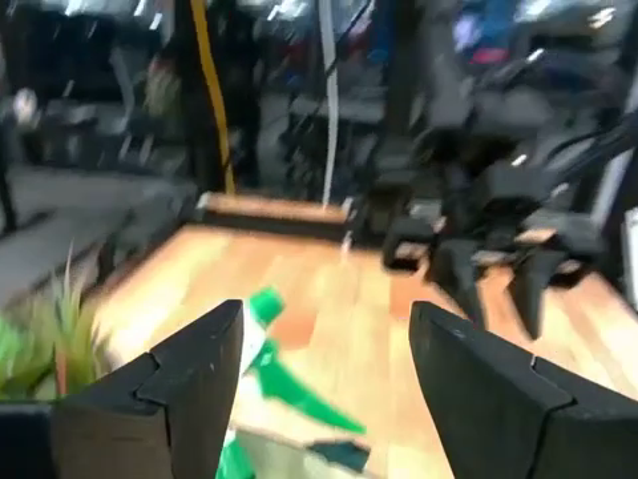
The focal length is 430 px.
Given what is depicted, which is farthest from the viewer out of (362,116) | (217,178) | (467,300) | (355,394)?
(217,178)

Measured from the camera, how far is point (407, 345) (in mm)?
527

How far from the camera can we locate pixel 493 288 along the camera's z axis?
2.206 ft

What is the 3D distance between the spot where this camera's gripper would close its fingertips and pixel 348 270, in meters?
0.59

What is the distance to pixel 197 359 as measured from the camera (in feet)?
0.23

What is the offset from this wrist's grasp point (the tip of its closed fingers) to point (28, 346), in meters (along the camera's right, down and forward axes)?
(-0.173, 0.043, 0.129)

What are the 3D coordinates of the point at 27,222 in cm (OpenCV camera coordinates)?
(-190.8, -11.0, 265.9)

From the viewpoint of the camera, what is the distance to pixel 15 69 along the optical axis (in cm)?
312.6

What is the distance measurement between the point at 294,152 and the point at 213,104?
0.90 meters

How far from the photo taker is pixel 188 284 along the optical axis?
0.62 m

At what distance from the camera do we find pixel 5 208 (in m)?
2.57

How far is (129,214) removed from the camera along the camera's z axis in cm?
286.9

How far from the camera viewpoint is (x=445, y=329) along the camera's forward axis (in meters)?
0.09

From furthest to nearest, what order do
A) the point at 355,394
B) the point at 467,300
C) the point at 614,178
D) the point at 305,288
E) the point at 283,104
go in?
1. the point at 283,104
2. the point at 614,178
3. the point at 305,288
4. the point at 355,394
5. the point at 467,300

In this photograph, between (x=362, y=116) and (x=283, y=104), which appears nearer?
(x=362, y=116)

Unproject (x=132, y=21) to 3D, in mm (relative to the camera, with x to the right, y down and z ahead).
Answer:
(-1358, -1581, 3026)

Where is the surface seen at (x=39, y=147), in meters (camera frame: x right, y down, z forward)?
(-2.302, -0.762, 3.357)

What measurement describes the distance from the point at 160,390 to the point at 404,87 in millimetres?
655

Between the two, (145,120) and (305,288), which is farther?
(145,120)

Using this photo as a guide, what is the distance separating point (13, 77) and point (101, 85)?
68.3 cm

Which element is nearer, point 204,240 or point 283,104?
point 204,240

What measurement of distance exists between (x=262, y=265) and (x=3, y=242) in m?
2.45

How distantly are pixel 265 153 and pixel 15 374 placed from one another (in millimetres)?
3179

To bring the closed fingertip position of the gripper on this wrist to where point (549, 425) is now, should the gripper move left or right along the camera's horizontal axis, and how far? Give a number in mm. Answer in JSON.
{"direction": "right", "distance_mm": 30}

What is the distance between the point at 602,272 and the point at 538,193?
460mm

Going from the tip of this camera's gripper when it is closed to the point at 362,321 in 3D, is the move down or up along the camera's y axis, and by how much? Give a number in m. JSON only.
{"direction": "down", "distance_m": 0.087}

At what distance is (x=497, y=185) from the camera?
15.01 inches
